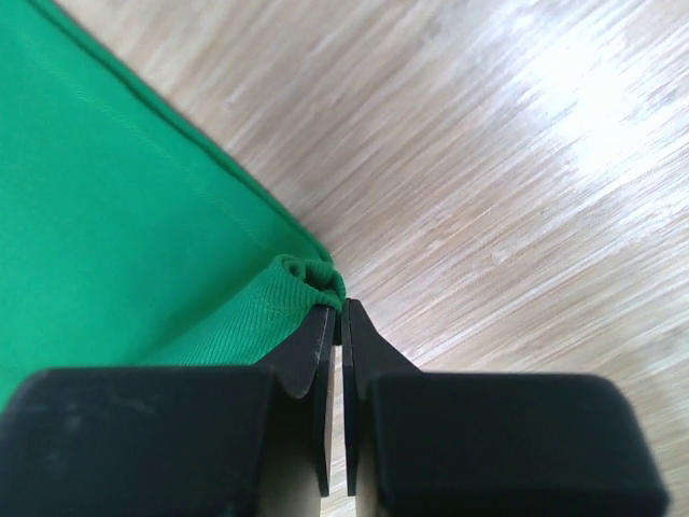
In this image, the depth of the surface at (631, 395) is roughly 0.192 m.
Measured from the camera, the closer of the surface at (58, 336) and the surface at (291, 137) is the surface at (291, 137).
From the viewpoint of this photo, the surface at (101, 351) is 0.239 m away.
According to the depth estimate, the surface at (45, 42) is 0.167 m from the camera.
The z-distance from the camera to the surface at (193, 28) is 0.159 m.
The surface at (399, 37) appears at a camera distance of 0.148 m.
